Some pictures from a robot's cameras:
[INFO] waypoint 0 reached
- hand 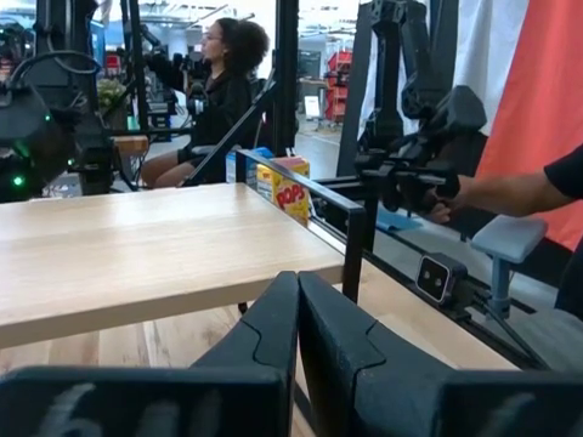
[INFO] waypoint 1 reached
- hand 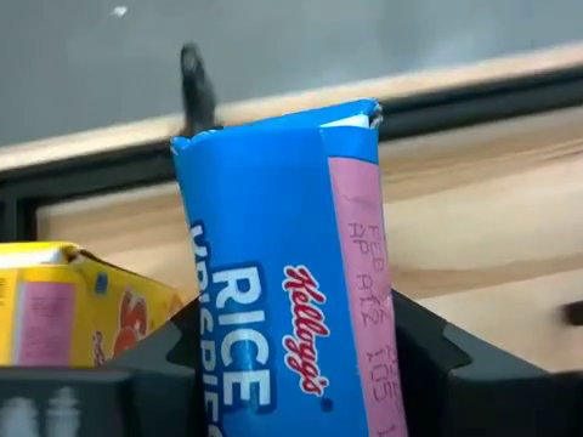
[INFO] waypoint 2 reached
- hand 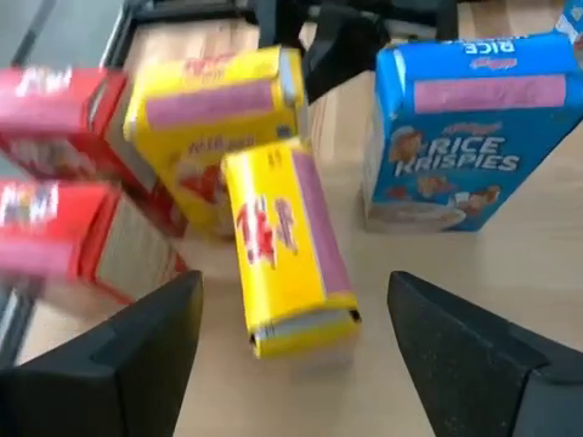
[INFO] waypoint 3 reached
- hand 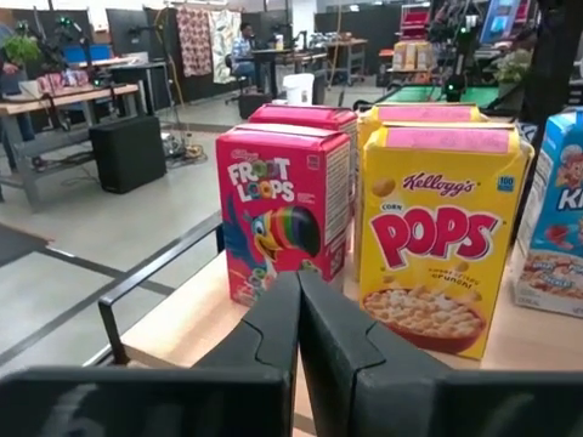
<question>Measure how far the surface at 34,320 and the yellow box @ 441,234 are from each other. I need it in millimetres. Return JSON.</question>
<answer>{"result_mm": 2222}</answer>
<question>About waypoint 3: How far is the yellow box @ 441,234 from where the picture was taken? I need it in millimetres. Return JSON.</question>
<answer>{"result_mm": 212}</answer>
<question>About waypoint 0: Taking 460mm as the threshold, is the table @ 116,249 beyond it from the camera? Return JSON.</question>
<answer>{"result": false}</answer>
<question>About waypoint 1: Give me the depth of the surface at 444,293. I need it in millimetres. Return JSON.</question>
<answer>{"result_mm": 219}</answer>
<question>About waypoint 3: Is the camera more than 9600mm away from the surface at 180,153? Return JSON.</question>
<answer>{"result": false}</answer>
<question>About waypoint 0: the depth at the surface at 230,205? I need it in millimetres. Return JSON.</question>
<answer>{"result_mm": 320}</answer>
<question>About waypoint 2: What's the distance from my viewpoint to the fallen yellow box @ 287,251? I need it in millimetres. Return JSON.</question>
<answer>{"result_mm": 134}</answer>
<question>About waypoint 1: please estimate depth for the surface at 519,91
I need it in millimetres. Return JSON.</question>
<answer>{"result_mm": 244}</answer>
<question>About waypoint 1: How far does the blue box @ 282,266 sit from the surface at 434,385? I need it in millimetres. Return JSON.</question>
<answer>{"result_mm": 31}</answer>
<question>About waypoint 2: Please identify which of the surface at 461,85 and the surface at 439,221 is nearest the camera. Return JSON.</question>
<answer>{"result": "surface at 461,85"}</answer>
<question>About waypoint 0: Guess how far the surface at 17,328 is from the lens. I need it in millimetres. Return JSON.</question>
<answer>{"result_mm": 163}</answer>
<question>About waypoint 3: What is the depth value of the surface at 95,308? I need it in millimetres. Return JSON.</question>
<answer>{"result_mm": 1957}</answer>
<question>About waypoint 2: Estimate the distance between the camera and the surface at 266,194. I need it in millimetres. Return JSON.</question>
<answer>{"result_mm": 142}</answer>
